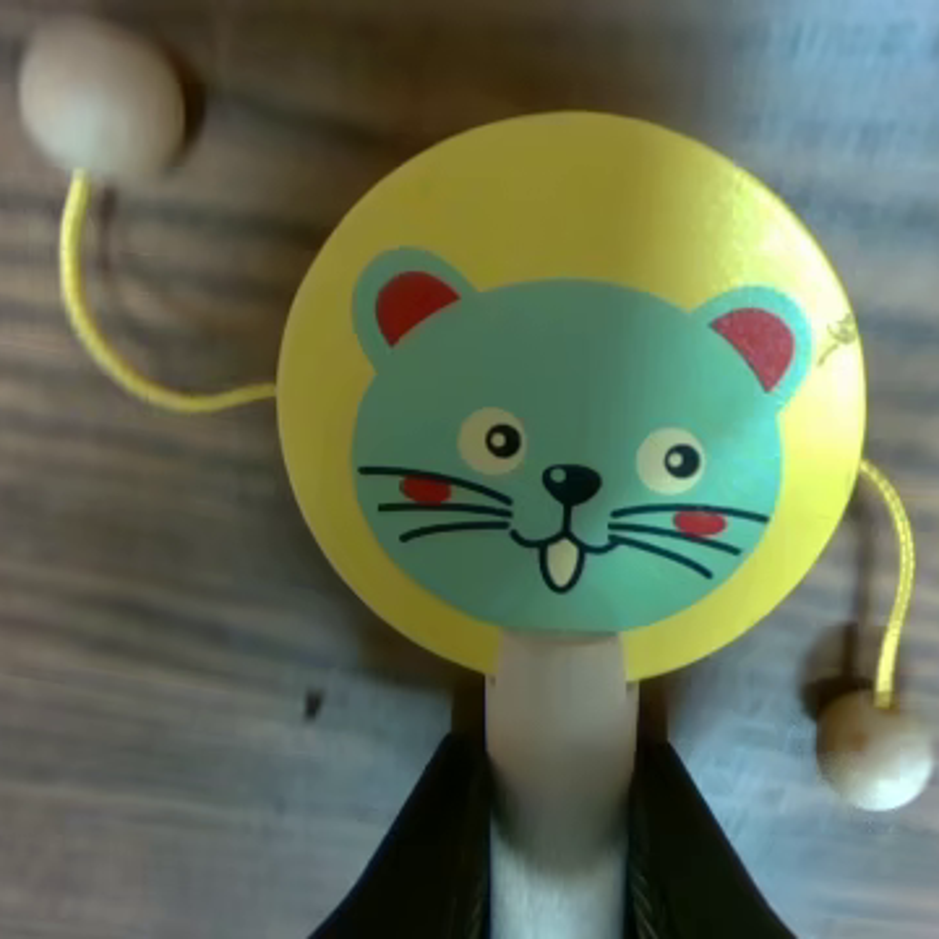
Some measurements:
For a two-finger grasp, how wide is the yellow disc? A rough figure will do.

46 mm

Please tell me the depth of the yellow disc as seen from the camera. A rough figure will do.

66 mm

